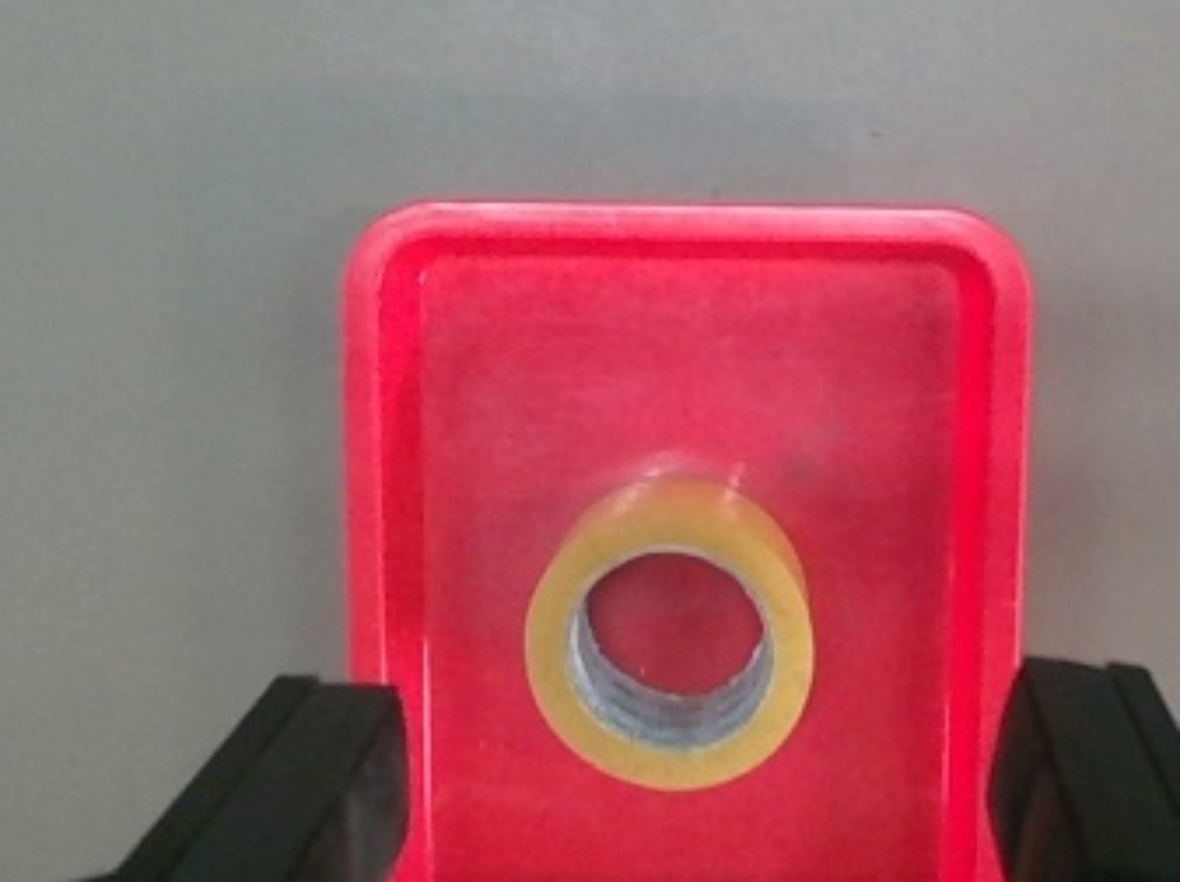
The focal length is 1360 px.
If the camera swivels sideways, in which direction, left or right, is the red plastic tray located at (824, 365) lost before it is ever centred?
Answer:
left
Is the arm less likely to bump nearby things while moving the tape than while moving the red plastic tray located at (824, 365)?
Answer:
yes
